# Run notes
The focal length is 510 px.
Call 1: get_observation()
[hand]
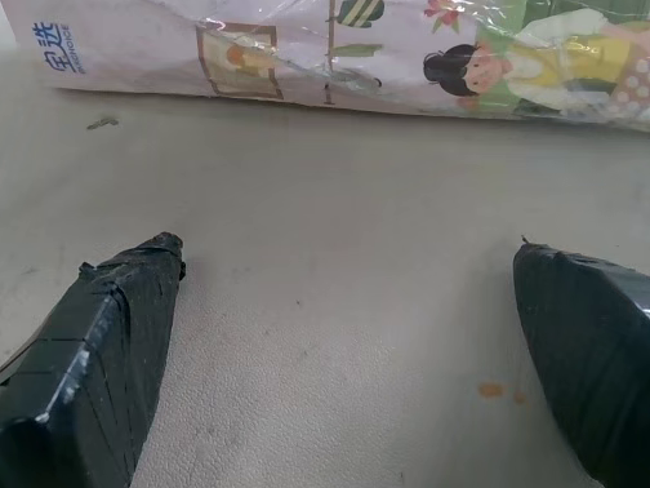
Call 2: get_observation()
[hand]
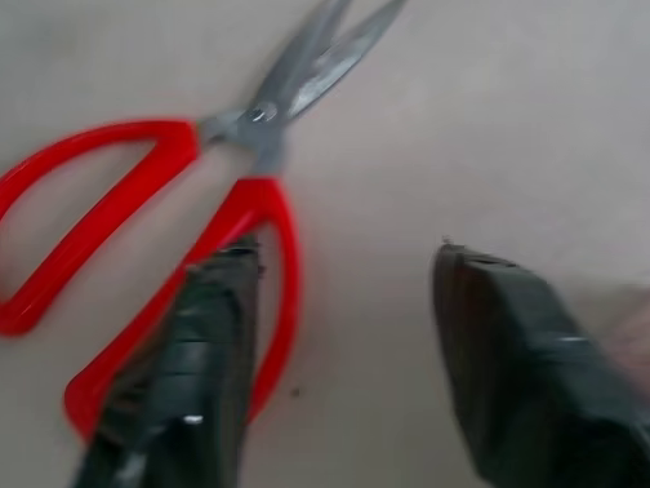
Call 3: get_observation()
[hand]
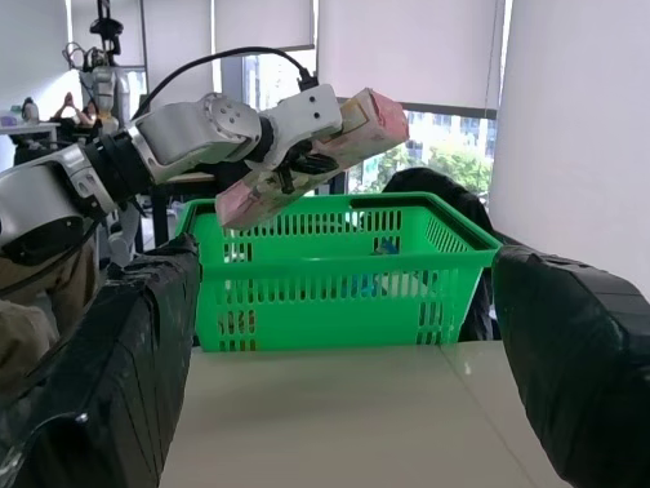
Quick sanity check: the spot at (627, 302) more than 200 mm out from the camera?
No
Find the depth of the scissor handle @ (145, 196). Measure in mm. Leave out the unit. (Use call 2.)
142
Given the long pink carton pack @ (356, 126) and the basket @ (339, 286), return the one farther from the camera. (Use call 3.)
basket
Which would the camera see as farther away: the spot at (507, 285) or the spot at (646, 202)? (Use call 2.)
spot at (646, 202)
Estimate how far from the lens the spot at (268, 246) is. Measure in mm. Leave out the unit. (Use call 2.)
137
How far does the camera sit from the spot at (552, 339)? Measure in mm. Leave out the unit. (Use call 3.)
80
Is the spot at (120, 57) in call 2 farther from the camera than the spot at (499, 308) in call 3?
Yes
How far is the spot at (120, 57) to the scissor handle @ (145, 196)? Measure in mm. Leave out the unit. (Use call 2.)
56
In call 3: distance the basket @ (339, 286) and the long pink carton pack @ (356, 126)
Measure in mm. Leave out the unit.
203
